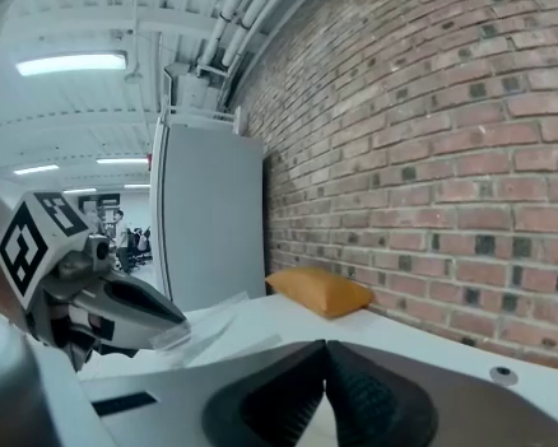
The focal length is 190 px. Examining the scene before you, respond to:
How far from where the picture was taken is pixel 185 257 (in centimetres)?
89.1

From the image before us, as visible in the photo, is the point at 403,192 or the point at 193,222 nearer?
the point at 403,192

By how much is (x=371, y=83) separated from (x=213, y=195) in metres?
0.813

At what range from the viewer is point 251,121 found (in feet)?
4.999

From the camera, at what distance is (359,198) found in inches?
22.19

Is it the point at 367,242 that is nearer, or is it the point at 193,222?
the point at 367,242

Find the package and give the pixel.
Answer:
(208, 330)

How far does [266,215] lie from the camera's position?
121.4 centimetres

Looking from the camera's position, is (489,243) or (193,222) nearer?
(489,243)

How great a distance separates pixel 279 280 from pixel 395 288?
0.408 metres

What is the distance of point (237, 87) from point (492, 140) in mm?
2523

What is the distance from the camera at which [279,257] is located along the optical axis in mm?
1068

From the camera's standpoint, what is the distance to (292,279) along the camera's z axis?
0.626m

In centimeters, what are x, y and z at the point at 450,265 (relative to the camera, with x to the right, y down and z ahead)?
(37.9, 8.9, 31.3)

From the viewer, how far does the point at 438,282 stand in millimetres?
334

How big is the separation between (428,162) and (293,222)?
25.39 inches

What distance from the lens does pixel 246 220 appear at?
41.14 inches

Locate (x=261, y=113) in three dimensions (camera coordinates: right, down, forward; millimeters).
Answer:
(-148, -783, 1336)
